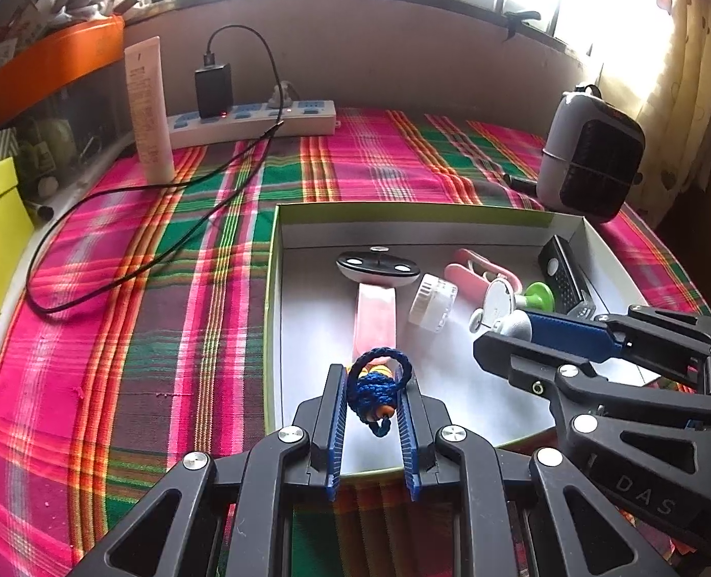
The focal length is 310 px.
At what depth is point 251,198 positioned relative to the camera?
9.42 inches

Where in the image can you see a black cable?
(130, 258)

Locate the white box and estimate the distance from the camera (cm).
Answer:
[424, 217], 19.4 cm

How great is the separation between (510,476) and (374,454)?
0.07 metres

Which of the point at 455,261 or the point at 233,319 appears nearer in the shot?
the point at 233,319

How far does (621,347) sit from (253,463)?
0.471ft

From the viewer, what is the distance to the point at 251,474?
0.06m

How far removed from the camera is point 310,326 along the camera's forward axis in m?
0.16

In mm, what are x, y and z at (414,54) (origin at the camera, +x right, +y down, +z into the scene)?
(93, -388, 410)

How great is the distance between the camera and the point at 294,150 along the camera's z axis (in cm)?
30.5

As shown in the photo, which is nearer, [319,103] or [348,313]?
[348,313]

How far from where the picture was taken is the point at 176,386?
0.440ft

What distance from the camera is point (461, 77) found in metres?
0.44

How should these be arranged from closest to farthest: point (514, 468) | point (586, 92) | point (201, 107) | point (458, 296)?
point (514, 468), point (458, 296), point (586, 92), point (201, 107)

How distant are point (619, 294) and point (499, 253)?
0.10 m

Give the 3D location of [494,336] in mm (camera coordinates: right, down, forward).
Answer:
(58, 20, 121)

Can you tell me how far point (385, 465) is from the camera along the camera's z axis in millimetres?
118

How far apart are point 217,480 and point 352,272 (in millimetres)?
118

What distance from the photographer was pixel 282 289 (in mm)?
177
